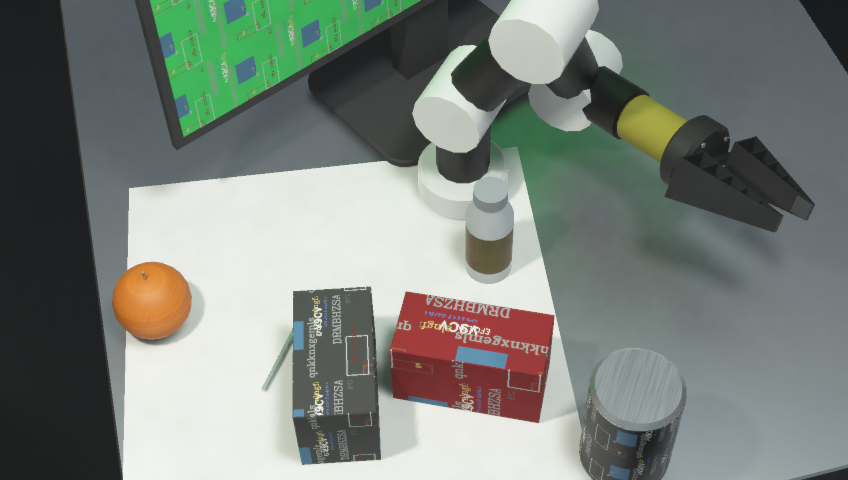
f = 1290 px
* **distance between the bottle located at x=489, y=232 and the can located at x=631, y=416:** 23 cm
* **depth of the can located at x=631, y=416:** 96 cm
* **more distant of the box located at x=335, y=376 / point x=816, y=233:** point x=816, y=233
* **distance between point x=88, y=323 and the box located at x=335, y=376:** 113 cm
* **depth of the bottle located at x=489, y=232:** 112 cm
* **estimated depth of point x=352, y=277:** 119 cm
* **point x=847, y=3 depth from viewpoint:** 249 cm
